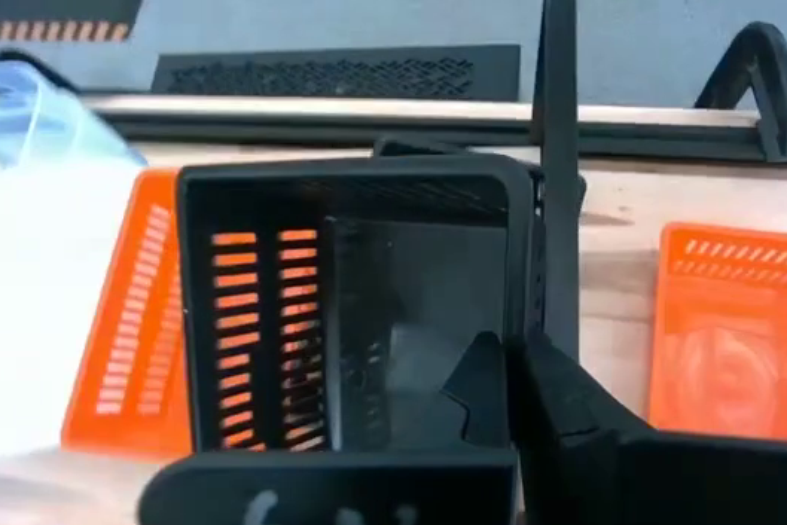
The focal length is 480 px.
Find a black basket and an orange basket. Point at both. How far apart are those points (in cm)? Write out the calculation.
Black basket: pixel (363, 259), depth ~ 16.1 cm
Orange basket: pixel (125, 418), depth ~ 27.9 cm
Gap across the image ~ 18.5 cm
Depth gap = 27.9 - 16.1 = 11.8 cm
Straight-line distance = sqrt(gap across the image**2 + depth gap**2) = sqrt(18.5**2 + 11.8**2) = 21.9 cm
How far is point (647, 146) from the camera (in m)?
0.335
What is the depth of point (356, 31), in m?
1.329
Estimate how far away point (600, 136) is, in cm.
34.2
